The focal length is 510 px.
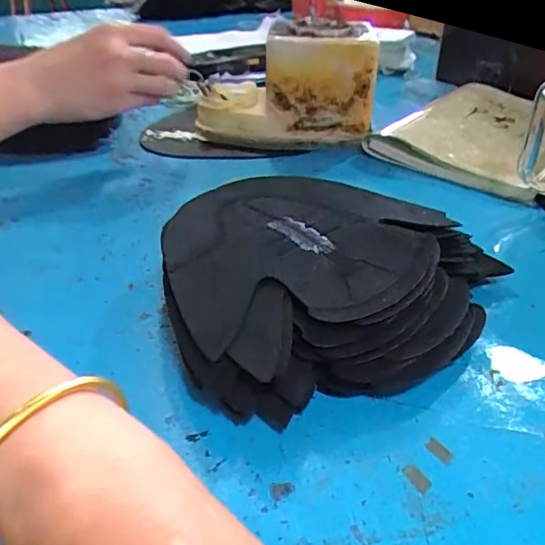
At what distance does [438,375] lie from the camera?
11.66 inches

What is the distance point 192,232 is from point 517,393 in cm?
21.8

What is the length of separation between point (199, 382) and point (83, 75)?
361mm

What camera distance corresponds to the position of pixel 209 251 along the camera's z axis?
1.036 ft

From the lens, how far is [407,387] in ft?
0.94

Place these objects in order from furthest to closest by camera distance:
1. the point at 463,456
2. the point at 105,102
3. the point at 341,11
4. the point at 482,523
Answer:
the point at 341,11 > the point at 105,102 > the point at 463,456 > the point at 482,523

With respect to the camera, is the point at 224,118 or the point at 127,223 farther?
the point at 224,118

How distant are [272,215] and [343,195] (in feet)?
0.18

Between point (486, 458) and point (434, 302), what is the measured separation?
86 millimetres

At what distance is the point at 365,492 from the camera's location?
0.791 ft

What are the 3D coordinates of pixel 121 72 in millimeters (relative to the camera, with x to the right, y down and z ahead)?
(-141, -186, 476)

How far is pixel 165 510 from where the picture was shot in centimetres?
10.7

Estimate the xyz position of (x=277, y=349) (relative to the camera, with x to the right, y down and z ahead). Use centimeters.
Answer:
(0.2, 3.8, 25.2)

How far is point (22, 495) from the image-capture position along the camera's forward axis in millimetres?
105

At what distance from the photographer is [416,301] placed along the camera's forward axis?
283 mm

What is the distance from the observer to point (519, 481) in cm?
24.4

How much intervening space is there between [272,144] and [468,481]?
42.6 centimetres

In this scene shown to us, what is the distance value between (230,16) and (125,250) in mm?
1424

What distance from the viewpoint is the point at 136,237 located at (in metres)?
0.42

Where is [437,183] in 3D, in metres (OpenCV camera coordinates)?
(0.164, -0.088, 0.507)

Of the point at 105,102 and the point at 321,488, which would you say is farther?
the point at 105,102

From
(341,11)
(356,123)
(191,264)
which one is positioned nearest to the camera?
(191,264)

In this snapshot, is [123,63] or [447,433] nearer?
[447,433]
